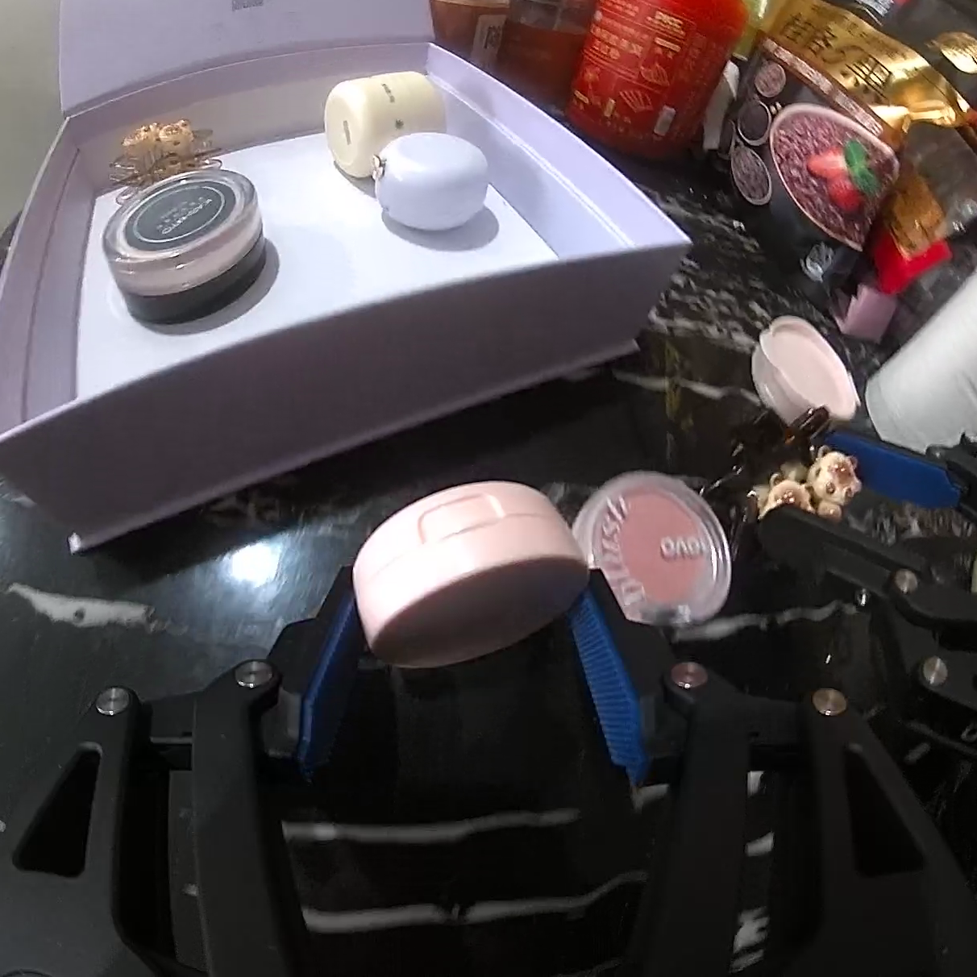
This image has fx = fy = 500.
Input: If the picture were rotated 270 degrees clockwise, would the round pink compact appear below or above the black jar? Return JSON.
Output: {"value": "above"}
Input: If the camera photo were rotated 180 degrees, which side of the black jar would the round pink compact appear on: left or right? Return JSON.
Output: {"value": "left"}
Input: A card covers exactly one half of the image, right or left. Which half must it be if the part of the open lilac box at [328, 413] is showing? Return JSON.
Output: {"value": "right"}
